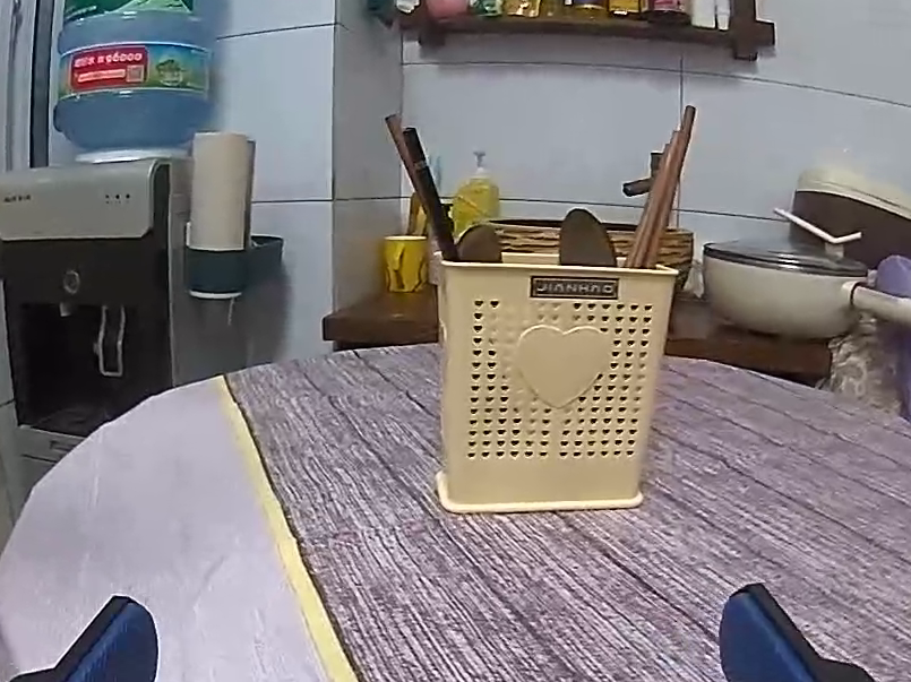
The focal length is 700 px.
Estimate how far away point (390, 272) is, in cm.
133.0
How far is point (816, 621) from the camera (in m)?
0.30
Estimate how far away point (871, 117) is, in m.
1.19
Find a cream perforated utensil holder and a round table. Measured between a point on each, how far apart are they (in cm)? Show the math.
Cream perforated utensil holder: at (555, 385), depth ≈ 40.7 cm
Round table: at (549, 656), depth ≈ 29.0 cm
Gap across the image ≈ 12.4 cm
Depth gap = 40.7 - 29.0 = 11.7 cm
Total distance = √(gap across the image² + depth gap²) = √(12.4² + 11.7²) = 17.0 cm
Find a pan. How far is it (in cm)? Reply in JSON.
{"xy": [787, 288], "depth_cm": 91.4}
